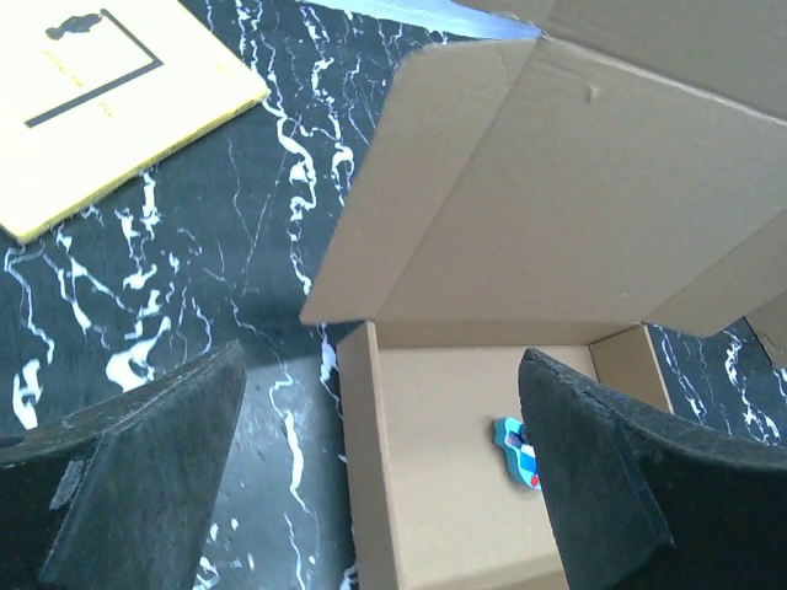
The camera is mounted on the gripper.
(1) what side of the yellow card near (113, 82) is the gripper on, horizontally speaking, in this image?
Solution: right
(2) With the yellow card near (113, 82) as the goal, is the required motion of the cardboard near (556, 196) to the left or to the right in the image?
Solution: left
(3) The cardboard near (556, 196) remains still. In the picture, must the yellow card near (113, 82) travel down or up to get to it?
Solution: down
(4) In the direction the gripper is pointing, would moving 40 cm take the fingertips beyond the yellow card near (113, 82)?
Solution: yes
